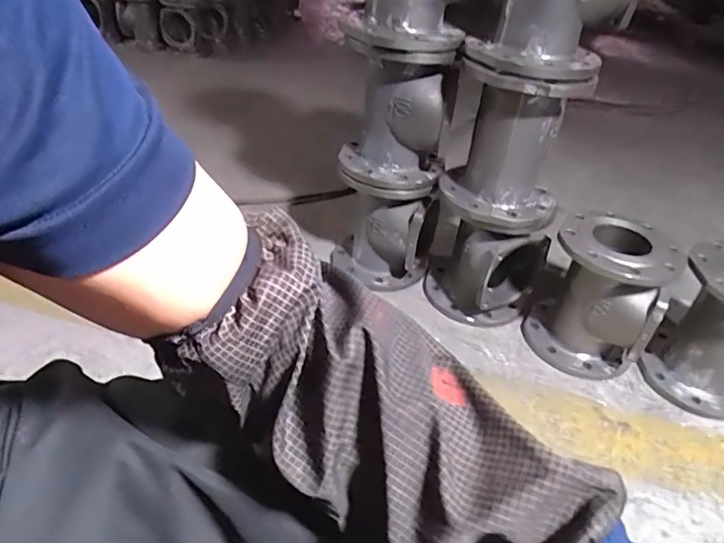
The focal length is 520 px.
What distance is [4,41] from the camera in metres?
0.16

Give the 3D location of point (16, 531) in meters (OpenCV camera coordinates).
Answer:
(-0.190, 0.143, 0.293)

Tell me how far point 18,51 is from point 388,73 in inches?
29.01

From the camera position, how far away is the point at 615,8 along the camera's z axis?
0.67 meters

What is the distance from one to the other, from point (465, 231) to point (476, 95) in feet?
1.68

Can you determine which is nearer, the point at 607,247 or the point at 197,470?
the point at 197,470

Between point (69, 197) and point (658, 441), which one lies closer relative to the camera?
point (69, 197)

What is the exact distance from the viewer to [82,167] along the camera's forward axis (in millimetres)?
179

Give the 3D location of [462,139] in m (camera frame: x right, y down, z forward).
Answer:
(0.285, -0.372, 1.446)

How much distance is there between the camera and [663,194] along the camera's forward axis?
147.6 cm

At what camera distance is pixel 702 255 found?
33.09 inches

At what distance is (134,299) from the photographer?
0.687 ft

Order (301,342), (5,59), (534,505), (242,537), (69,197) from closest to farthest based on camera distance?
(5,59) < (69,197) < (534,505) < (301,342) < (242,537)

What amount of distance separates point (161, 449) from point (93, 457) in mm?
40

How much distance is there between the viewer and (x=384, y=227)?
1.05m

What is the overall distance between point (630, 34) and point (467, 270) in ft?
4.99

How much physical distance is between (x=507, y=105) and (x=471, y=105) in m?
0.59

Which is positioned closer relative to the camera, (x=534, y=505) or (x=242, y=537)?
(x=534, y=505)

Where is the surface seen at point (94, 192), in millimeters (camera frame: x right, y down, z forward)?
(-92, -27, 181)

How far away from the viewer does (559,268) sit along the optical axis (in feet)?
3.91

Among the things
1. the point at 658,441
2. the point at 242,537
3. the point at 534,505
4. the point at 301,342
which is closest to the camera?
the point at 534,505

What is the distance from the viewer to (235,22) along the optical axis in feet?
7.39
